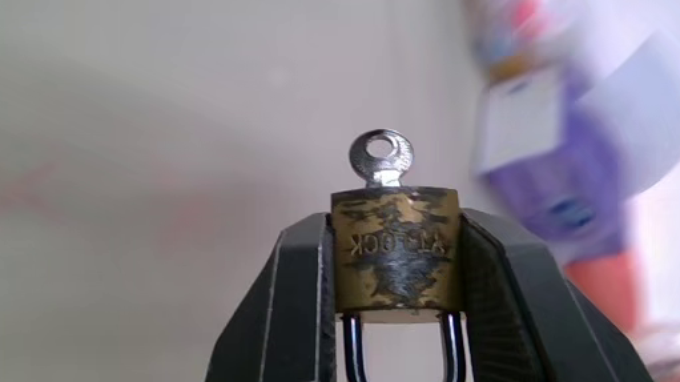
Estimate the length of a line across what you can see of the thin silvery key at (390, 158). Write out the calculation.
Actual size ≈ 1.2 cm
Endpoints: (349, 158), (413, 158)
Apparent size = 413 - 349 = 64 px
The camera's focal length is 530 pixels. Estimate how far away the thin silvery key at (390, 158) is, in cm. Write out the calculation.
Distance from the camera = focal length × actual size / apparent size = 530 × 1.2 / 64 = 9.9 cm
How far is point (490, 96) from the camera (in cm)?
37.6
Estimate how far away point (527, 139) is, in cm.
33.2
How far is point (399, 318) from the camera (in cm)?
9.1
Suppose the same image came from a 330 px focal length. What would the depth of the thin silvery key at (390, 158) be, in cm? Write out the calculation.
Distance from the camera = focal length × actual size / apparent size = 330 × 1.2 / 64 = 6.2 cm
